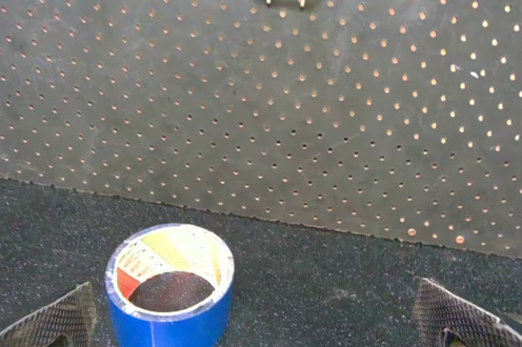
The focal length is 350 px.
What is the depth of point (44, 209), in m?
0.36
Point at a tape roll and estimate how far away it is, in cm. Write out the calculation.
Position in the image: (163, 338)
Edges: (107, 294), (231, 294)
Size in the image = 231 − 107 = 124 px
Physical size ≈ 7.8 cm
Depth = focal length × physical size / size in the image = 350 × 7.8 / 124 = 22.0 cm
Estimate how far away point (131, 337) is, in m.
0.22
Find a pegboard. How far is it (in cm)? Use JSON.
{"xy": [376, 113], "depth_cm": 31.9}
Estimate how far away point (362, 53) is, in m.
0.30
